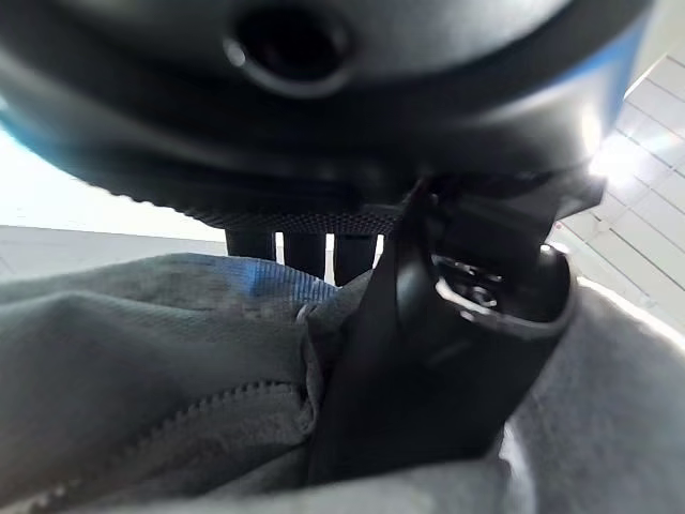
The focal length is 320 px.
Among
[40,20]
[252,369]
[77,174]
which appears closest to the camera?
[40,20]

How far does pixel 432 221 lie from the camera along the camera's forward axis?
0.07m

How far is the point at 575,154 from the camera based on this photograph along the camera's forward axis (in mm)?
60

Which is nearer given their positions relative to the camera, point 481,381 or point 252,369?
point 481,381

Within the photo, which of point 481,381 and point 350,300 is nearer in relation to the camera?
point 481,381

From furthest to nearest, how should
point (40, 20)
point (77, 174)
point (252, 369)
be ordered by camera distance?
point (252, 369)
point (77, 174)
point (40, 20)

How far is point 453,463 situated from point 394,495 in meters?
0.01

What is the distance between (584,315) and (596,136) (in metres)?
0.03

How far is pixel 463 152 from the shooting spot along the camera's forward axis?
0.06 m

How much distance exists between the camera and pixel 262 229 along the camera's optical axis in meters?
0.09

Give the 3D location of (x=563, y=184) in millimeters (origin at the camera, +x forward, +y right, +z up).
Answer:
(64, 41, 17)

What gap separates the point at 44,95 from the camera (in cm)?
5.1

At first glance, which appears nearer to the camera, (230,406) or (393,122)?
(393,122)

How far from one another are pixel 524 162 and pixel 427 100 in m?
0.02

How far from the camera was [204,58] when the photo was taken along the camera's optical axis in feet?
0.16

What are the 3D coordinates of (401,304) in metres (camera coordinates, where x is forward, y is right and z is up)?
(0.062, 0.008, -0.007)

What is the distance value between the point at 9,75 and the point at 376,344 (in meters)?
0.08

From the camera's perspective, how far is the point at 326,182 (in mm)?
64

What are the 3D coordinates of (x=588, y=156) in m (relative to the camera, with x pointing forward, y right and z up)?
(0.061, 0.043, 0.021)

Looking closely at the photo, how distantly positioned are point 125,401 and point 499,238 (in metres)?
0.10

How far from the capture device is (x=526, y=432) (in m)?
0.07

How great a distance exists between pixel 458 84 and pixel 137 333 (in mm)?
99

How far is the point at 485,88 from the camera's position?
0.169 ft
